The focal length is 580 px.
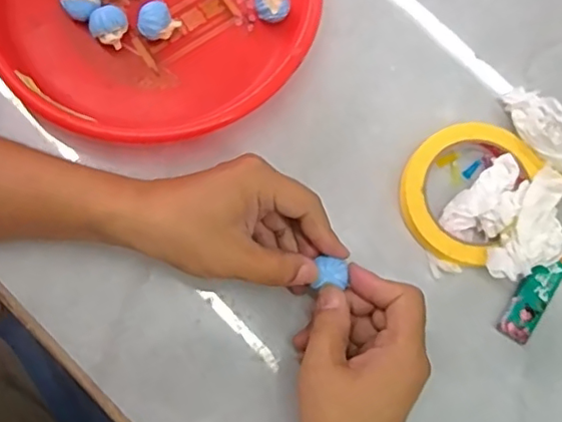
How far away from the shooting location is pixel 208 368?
409 millimetres

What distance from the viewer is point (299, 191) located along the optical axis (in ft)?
1.217

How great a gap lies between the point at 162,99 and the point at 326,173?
0.136 metres

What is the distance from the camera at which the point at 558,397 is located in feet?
1.422

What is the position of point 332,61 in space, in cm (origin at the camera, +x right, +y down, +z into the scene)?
(3.7, -11.6, 46.7)

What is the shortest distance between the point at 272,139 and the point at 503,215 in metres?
0.174

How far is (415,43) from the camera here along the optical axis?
0.482m

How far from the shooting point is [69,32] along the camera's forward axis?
0.443 metres

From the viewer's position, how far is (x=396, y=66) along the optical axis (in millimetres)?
476

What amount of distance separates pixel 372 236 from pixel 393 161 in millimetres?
60

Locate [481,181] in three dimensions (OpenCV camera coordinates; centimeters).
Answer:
(14.3, -2.0, 44.0)

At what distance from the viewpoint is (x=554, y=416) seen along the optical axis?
0.430m

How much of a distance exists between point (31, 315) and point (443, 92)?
35.6cm

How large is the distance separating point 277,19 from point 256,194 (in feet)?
0.563

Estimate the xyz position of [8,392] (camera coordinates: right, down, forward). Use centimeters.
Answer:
(-23.1, 15.3, 46.7)

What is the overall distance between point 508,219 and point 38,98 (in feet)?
1.131

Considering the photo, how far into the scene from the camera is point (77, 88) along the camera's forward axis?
430 mm

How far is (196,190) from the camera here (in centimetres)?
36.2
